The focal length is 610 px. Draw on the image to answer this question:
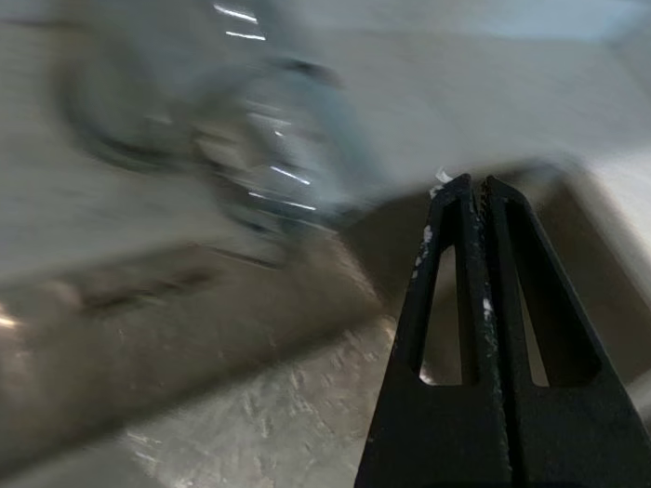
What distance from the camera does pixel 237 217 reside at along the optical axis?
10.26 inches

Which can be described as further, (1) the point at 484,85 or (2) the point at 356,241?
(1) the point at 484,85

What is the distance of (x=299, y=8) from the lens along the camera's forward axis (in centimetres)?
31.0

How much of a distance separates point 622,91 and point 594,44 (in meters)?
0.049

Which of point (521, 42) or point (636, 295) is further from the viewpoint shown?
point (521, 42)

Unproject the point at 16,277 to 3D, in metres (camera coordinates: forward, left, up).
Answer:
(0.209, 0.096, -0.010)

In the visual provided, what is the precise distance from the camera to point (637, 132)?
0.444 metres

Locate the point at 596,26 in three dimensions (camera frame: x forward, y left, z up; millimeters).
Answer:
(470, -227, 183)

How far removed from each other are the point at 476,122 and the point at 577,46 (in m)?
0.170

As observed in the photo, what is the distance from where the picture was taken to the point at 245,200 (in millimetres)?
266

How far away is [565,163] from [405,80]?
5.04 inches

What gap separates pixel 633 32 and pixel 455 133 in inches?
9.16

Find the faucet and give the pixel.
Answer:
[247,134]

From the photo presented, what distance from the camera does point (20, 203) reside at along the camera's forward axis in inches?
8.66

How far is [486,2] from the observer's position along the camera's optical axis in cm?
38.0

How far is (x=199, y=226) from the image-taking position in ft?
0.829

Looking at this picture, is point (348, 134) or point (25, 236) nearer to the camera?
point (25, 236)

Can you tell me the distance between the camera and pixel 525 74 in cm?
41.9
